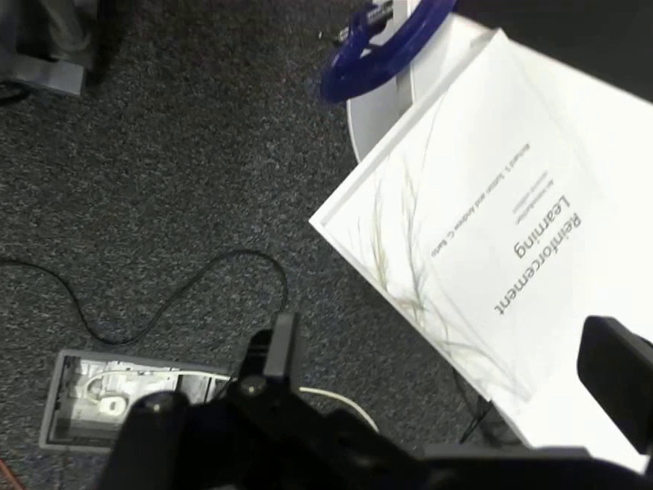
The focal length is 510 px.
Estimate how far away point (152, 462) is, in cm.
8.9
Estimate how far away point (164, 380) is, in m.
1.10
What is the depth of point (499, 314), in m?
0.39
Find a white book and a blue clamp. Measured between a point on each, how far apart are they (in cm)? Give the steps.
White book: at (460, 216), depth: about 36.2 cm
Blue clamp: at (357, 73), depth: about 39.6 cm
Offset in the image plane: about 13.4 cm
Depth offset = 39.6 - 36.2 = 3.4 cm
Total distance = sqrt(offset in the image plane^2 + depth offset^2) = sqrt(13.4^2 + 3.4^2) = 13.8 cm
